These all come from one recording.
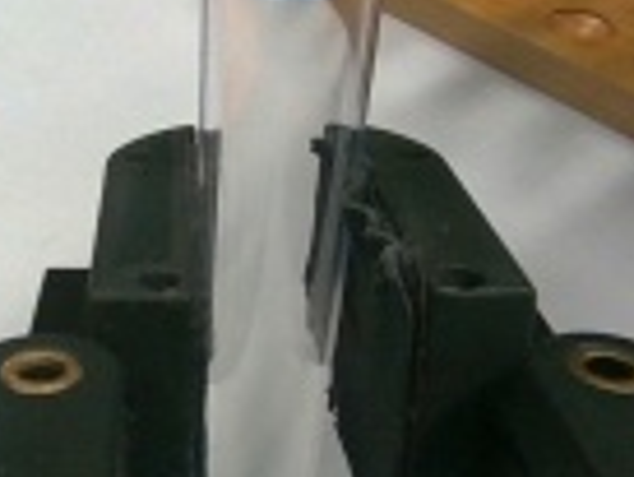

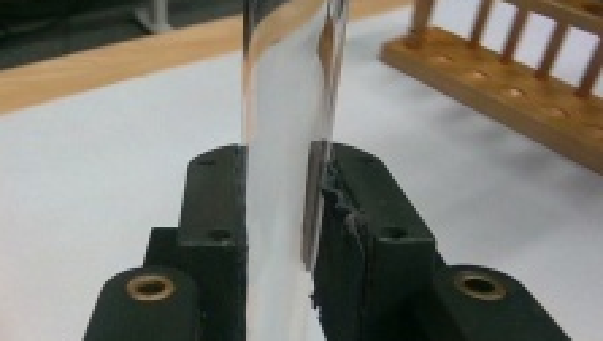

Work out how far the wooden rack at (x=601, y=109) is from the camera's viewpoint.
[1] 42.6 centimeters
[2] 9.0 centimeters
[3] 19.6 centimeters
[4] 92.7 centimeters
[1] 42.6 centimeters

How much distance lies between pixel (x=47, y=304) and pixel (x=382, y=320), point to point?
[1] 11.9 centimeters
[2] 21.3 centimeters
[2] 21.3 centimeters

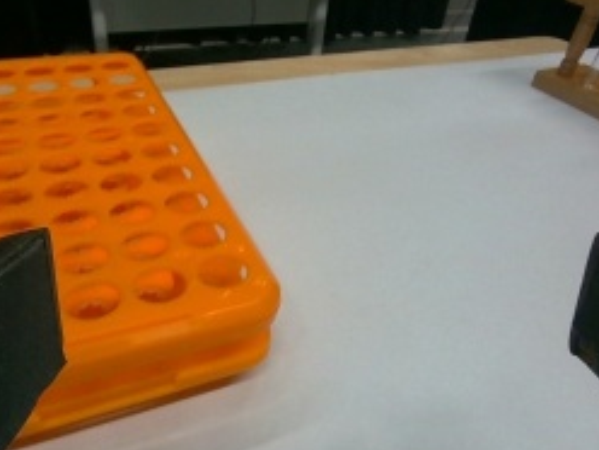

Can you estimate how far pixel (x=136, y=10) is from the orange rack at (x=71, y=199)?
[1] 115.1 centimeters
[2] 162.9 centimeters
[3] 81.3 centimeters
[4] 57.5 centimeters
[2] 162.9 centimeters

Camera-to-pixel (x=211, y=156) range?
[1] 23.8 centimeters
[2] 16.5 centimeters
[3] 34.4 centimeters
[3] 34.4 centimeters

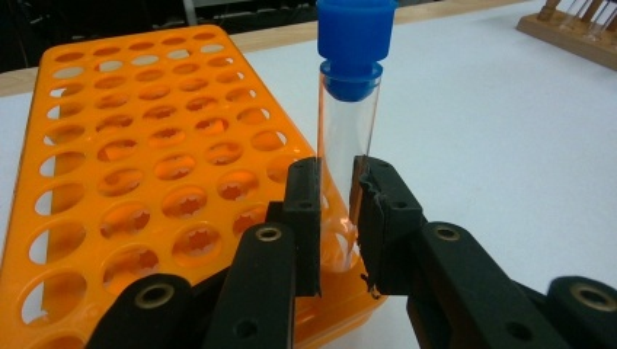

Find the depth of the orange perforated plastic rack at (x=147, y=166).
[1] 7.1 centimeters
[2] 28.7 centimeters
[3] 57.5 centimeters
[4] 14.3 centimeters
[4] 14.3 centimeters

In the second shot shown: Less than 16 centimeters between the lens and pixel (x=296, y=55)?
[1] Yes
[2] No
[1] Yes

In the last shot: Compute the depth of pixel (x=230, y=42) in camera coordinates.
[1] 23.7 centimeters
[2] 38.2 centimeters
[1] 23.7 centimeters

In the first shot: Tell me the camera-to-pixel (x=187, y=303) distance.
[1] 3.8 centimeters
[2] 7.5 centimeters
[2] 7.5 centimeters

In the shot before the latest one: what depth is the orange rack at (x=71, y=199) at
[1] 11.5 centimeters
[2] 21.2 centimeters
[2] 21.2 centimeters

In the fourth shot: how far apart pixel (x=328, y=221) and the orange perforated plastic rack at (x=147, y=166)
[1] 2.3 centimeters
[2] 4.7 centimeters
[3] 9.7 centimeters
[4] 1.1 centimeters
[3] 9.7 centimeters

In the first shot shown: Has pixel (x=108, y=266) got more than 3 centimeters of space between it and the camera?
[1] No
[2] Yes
[2] Yes

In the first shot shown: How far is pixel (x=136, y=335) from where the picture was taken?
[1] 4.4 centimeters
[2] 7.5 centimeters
[2] 7.5 centimeters

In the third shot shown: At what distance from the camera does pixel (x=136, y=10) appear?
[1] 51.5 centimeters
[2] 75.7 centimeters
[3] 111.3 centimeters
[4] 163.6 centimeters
[4] 163.6 centimeters

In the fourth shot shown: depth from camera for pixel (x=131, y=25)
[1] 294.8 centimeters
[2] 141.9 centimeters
[2] 141.9 centimeters

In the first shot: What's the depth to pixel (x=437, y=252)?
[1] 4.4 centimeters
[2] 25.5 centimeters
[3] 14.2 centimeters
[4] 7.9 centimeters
[4] 7.9 centimeters

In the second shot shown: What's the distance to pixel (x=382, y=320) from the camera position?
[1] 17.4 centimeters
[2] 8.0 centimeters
[2] 8.0 centimeters

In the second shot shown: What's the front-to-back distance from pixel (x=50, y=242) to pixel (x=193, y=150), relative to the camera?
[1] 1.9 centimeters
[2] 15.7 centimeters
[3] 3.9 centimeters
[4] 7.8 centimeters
[4] 7.8 centimeters

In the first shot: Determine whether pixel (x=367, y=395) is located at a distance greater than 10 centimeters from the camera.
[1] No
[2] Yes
[1] No

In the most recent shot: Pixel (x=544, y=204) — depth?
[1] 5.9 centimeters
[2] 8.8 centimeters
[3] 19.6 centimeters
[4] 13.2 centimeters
[3] 19.6 centimeters

